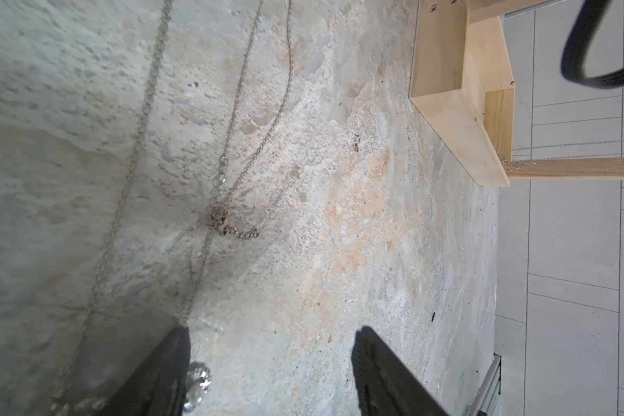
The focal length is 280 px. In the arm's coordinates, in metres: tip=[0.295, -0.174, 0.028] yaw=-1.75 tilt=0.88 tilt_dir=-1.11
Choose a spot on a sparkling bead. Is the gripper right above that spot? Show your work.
Sparkling bead: pixel (195, 390)
Going straight down, the gripper lands at: (230, 313)
Offset right in the image ≈ -0.015 m
Offset up in the image ≈ -0.021 m
Image right, in the arm's axes = (cos(yaw), sin(yaw)) = (cos(-1.75), sin(-1.75)) = (-0.178, -0.984)
Image up, in the arm's axes = (-sin(yaw), cos(yaw)) = (0.984, -0.178)
Move = offset right * image right + offset up * image up = -0.015 * (-0.178, -0.984) + (-0.021) * (0.984, -0.178) = (-0.018, 0.018) m
Goal = tip + move = (0.295, -0.174) + (-0.018, 0.018) = (0.277, -0.156) m
Length of the move = sqrt((-0.018)^2 + 0.018^2) = 0.025 m
Lined up (within 0.02 m)? 0.025 >= 0.02, so no
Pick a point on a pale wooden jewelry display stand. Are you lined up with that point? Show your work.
Pale wooden jewelry display stand: pixel (454, 87)
Going straight down, the gripper lands at: (230, 313)
Offset right in the image ≈ 0.188 m
Offset up in the image ≈ 0.117 m
Image right, in the arm's axes = (cos(yaw), sin(yaw)) = (cos(-1.75), sin(-1.75)) = (-0.178, -0.984)
Image up, in the arm's axes = (-sin(yaw), cos(yaw)) = (0.984, -0.178)
Move = offset right * image right + offset up * image up = 0.188 * (-0.178, -0.984) + 0.117 * (0.984, -0.178) = (0.082, -0.206) m
Goal = tip + move = (0.295, -0.174) + (0.082, -0.206) = (0.377, -0.380) m
Length of the move = sqrt(0.082^2 + (-0.206)^2) = 0.222 m
Lined up (within 0.02 m)? 0.222 >= 0.02, so no
